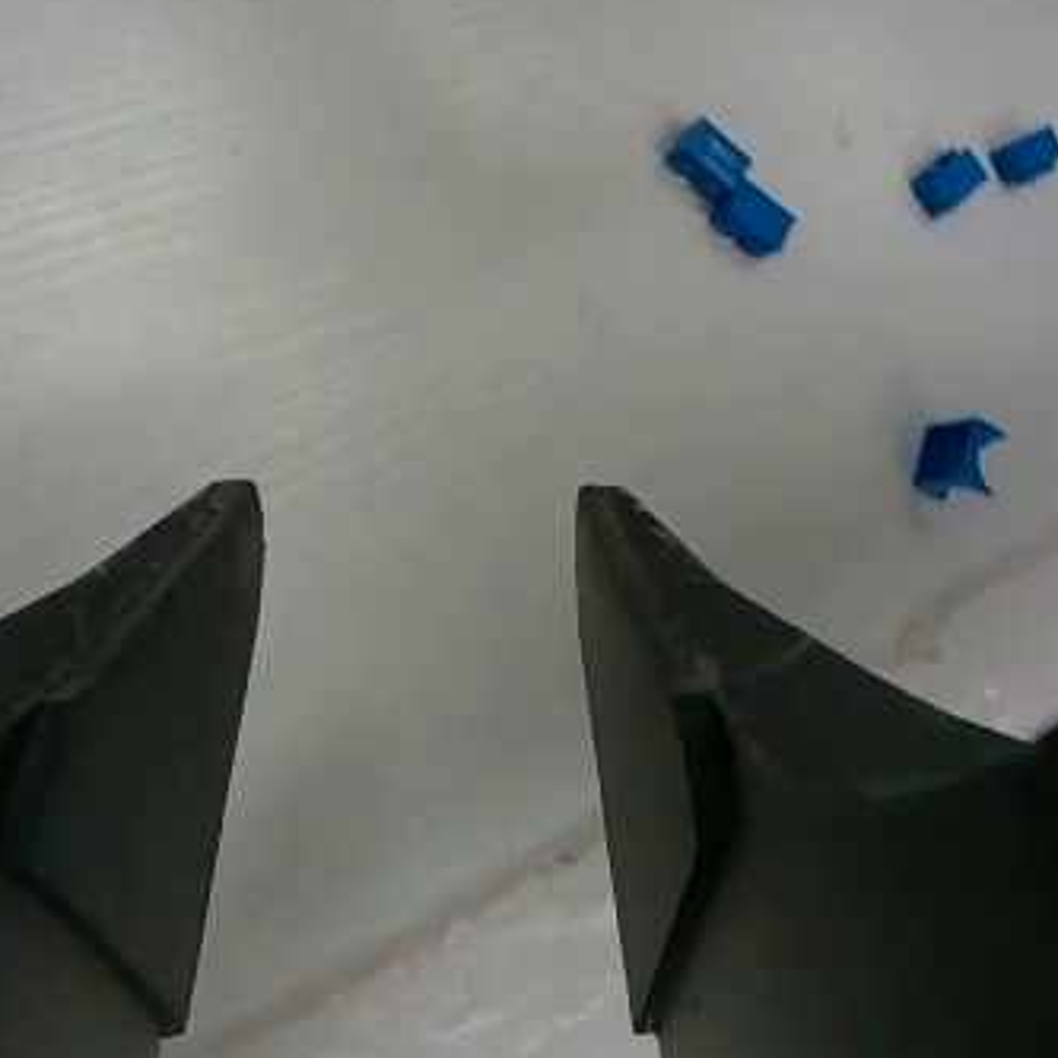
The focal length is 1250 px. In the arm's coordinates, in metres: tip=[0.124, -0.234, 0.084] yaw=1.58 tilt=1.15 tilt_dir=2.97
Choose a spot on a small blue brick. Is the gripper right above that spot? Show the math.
Small blue brick: at (954, 176)
Spot straight below the gripper: (279, 564)
Error right in the image ≈ 0.158 m
Error up in the image ≈ 0.096 m
Image right, in the arm's axes = (cos(yaw), sin(yaw)) = (cos(1.58), sin(1.58)) = (-0.009, 1.000)
Image up, in the arm's axes = (-sin(yaw), cos(yaw)) = (-1.000, -0.009)
Move = error right × image right + error up × image up = 0.158 × (-0.009, 1.000) + 0.096 × (-1.000, -0.009) = (-0.097, 0.157) m
Goal = tip + move = (0.124, -0.234) + (-0.097, 0.157) = (0.027, -0.077) m
Length of the move = √((-0.097)² + 0.157²) = 0.185 m
Lined up (within 0.02 m)? 0.185 ≥ 0.02, so no
